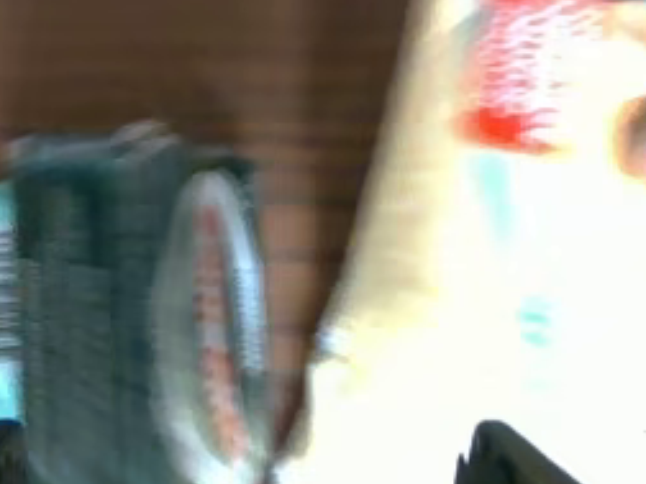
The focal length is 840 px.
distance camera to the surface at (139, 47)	18 centimetres.
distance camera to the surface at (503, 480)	8 centimetres.
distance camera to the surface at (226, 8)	19 centimetres.
